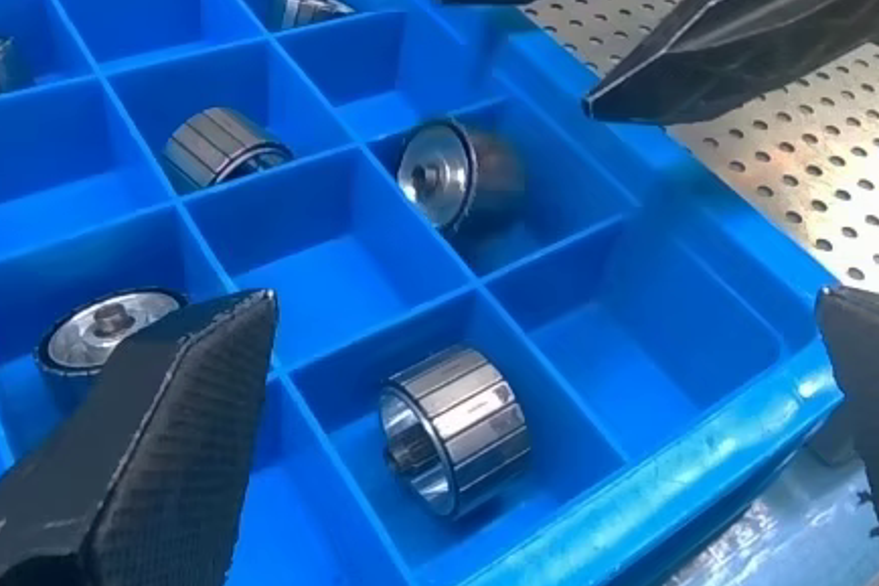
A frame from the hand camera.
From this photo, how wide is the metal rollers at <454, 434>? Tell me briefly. It's about 34 mm across.
